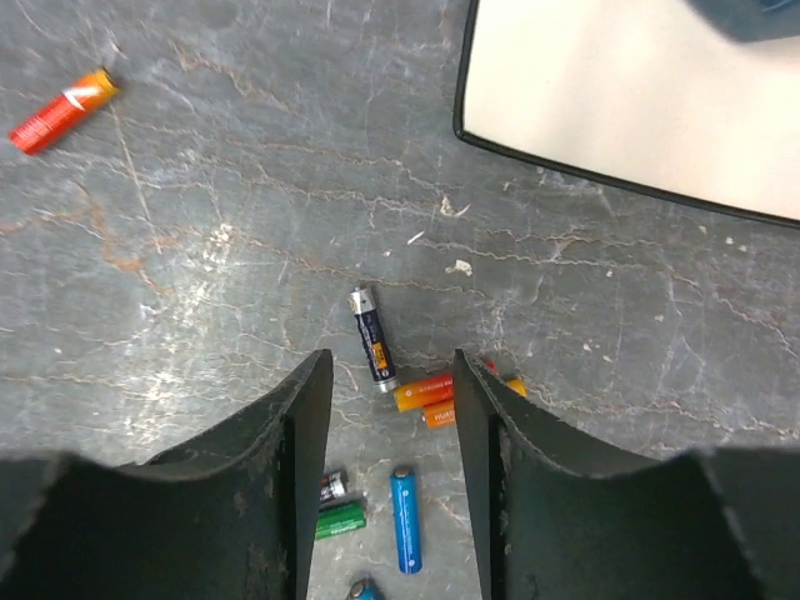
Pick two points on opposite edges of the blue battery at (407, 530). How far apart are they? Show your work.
Real size ≈ 4.4 cm
Edge pixels: (401, 466), (411, 572)
Apparent size = √((411 − 401)² + (572 − 466)²) = 106 px
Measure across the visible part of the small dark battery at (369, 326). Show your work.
Real size ≈ 4.3 cm
Edge pixels: (357, 286), (389, 390)
Apparent size = √((389 − 357)² + (390 − 286)²) = 109 px
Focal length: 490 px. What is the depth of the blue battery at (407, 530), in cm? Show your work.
Distance = focal length × real size / apparent size = 490 × 4.4 / 106 = 20.3 cm
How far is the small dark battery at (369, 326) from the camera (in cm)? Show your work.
Distance = focal length × real size / apparent size = 490 × 4.3 / 109 = 19.3 cm
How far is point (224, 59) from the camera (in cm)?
18.9
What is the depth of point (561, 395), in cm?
21.1
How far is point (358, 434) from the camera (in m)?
0.206
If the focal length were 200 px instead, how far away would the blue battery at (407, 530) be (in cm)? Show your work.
Distance = focal length × real size / apparent size = 200 × 4.4 / 106 = 8.3 cm
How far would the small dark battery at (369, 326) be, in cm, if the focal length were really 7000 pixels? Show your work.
Distance = focal length × real size / apparent size = 7000 × 4.3 / 109 = 276.1 cm
